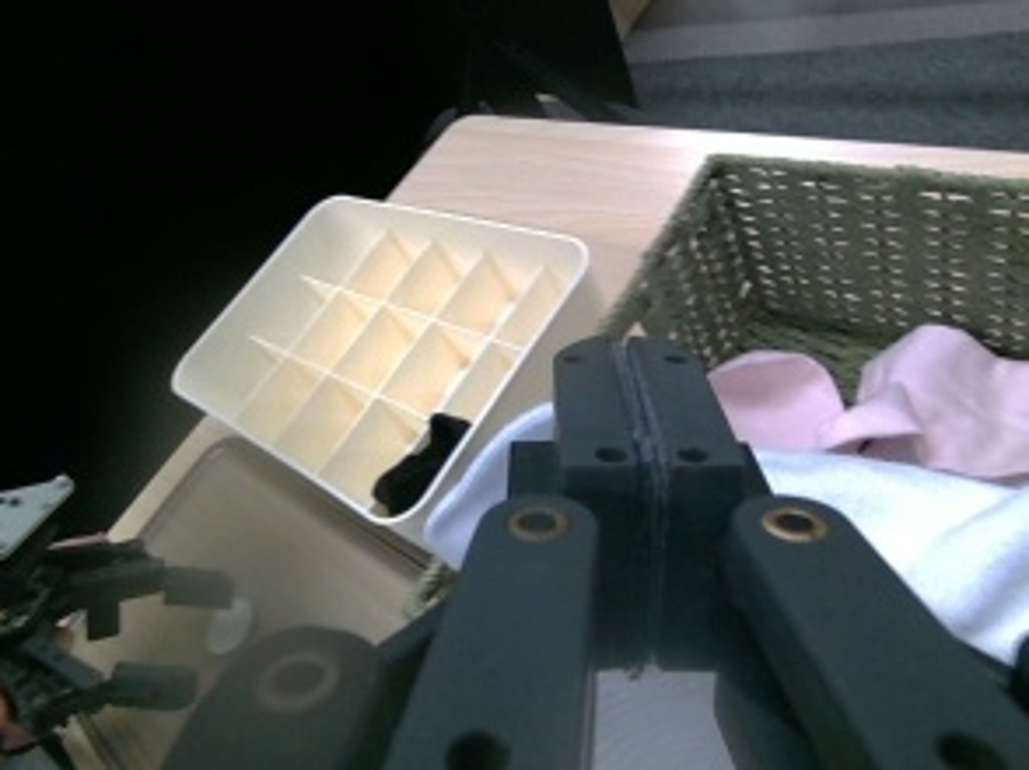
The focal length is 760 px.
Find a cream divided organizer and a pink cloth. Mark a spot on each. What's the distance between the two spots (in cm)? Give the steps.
Cream divided organizer: at (407, 313), depth ≈ 52.5 cm
Pink cloth: at (967, 414), depth ≈ 33.1 cm
Difference across the image ≈ 28.6 cm
Depth difference = 52.5 - 33.1 = 19.4 cm
Straight-line distance = sqrt(difference across the image^2 + depth difference^2) = sqrt(28.6^2 + 19.4^2) = 34.6 cm
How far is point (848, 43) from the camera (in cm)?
157.6
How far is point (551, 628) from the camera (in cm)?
5.8
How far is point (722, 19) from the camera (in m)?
1.844
